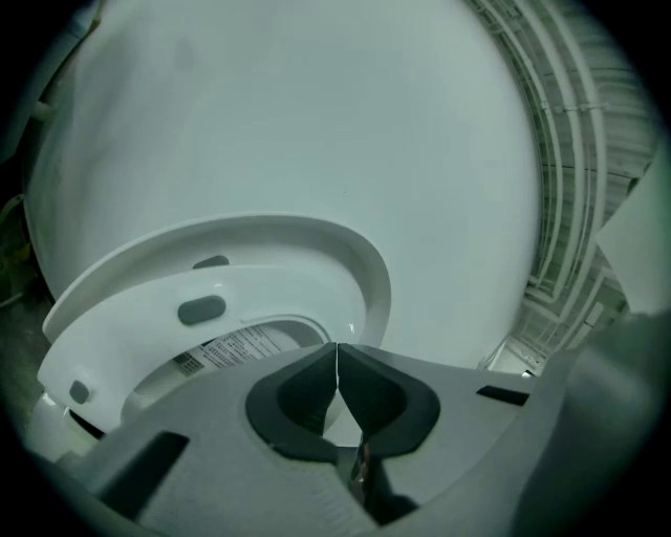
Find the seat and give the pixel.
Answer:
(242, 298)

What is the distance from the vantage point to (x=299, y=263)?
190 millimetres

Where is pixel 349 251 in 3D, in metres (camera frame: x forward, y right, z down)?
(0.216, 0.019, -0.021)

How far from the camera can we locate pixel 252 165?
131 millimetres

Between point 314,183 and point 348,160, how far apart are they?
0.058 m

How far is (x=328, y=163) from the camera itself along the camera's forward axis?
0.169m

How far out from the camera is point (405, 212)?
23.9 cm

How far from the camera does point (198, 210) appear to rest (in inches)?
4.57

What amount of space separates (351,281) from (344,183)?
139 millimetres

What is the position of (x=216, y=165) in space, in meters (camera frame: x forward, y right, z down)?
(0.115, -0.115, -0.098)

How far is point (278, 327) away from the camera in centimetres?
19.9

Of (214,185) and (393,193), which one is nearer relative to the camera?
(214,185)

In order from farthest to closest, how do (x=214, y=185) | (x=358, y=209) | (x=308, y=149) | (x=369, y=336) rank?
(x=369, y=336), (x=358, y=209), (x=308, y=149), (x=214, y=185)

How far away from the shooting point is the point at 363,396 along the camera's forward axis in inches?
2.99

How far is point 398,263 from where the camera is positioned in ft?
0.865

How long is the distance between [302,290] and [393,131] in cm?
26.6

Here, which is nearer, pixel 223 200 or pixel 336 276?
pixel 223 200

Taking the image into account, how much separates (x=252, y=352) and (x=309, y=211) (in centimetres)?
20.4
